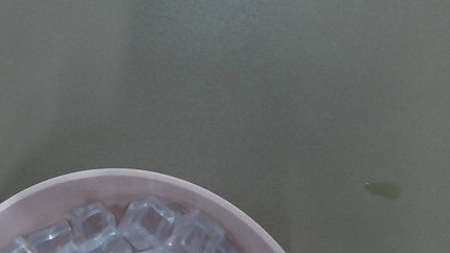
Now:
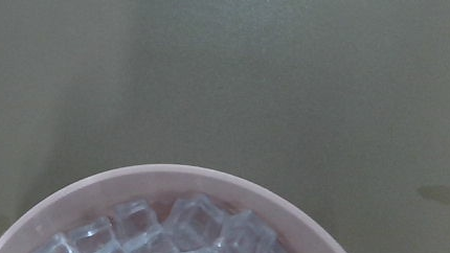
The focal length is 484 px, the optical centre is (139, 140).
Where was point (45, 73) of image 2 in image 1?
[10, 84]
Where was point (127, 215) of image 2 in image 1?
[84, 218]
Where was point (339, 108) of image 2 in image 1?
[290, 110]
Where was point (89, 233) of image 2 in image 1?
[50, 237]
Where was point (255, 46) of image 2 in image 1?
[210, 53]
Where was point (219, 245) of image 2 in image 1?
[170, 244]
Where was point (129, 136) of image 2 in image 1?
[91, 142]
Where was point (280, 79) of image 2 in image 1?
[234, 85]
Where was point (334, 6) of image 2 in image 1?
[284, 14]
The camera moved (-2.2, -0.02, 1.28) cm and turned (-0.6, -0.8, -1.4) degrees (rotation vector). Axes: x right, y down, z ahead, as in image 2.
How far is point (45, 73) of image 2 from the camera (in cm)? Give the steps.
In image 1: (10, 84)
Lens distortion: small
With the camera's turn undone = (10, 84) rotated by (0.6, 0.8, 1.4) degrees = (19, 76)
Shift in x = 19 - 45 = -26 px
Pixels from centre = 19 - 139 = -120 px
Depth = (focal length * move right - pixels from centre * move ahead) / shift = (484 * (-2.2) - (-120) * 1.28) / (-26) = (-1064.8 - (-153.6)) / (-26) = -911.2 / (-26) = 35.0 cm
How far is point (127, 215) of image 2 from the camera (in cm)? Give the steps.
In image 1: (84, 218)
Lens distortion: small
With the camera's turn undone = (84, 218) rotated by (0.6, 0.8, 1.4) degrees = (89, 211)
Shift in x = 89 - 127 = -38 px
Pixels from centre = 89 - 139 = -50 px
Depth = (focal length * move right - pixels from centre * move ahead) / shift = (484 * (-2.2) - (-50) * 1.28) / (-38) = (-1064.8 - (-64)) / (-38) = -1000.8 / (-38) = 26.3 cm
